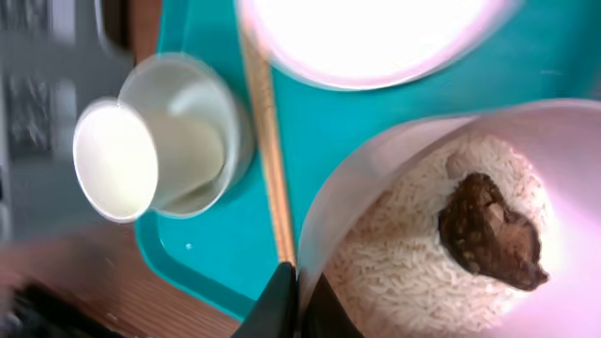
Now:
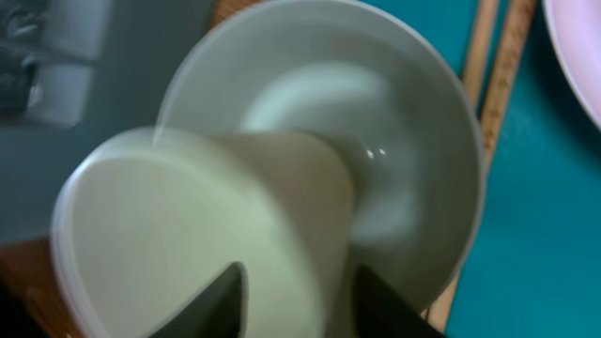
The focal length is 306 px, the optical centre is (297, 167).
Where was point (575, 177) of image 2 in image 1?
[310, 97]
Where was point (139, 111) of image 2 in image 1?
hidden
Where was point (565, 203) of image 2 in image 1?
[311, 111]
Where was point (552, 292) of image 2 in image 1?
[324, 157]
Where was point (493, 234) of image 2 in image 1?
[291, 140]
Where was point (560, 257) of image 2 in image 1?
[320, 138]
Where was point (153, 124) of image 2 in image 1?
hidden
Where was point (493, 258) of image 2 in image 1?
[296, 152]
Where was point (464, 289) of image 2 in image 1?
[290, 175]
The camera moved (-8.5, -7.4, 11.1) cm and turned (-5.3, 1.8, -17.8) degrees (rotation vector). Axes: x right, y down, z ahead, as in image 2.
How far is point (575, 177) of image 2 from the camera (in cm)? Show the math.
Match in image 1: (310, 97)
Lens distortion: small
With the camera's turn undone = (310, 97) rotated by (5.3, -1.8, 17.8) degrees = (326, 73)
Disparity in x = 326 - 575 = -249 px
Pixels from centre = 326 - 297 = 29 px
Depth = (focal length · move right - pixels from centre · move ahead) / disparity = (306 · (-8.5) - 29 · 11.1) / (-249) = (-2601 - 321.9) / (-249) = -2922.9 / (-249) = 11.7 cm
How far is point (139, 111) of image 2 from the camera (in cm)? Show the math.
Match in image 1: hidden, so can't triangulate
Estimated depth ≈ 16.3 cm
